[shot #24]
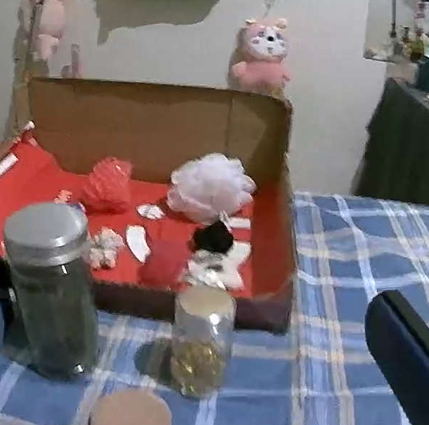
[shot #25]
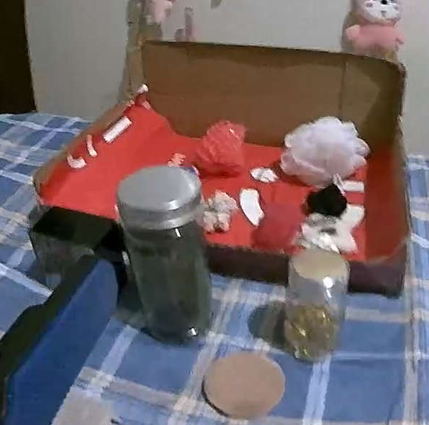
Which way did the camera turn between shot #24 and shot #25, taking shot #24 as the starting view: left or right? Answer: left
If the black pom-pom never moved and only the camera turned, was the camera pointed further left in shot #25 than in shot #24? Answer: yes
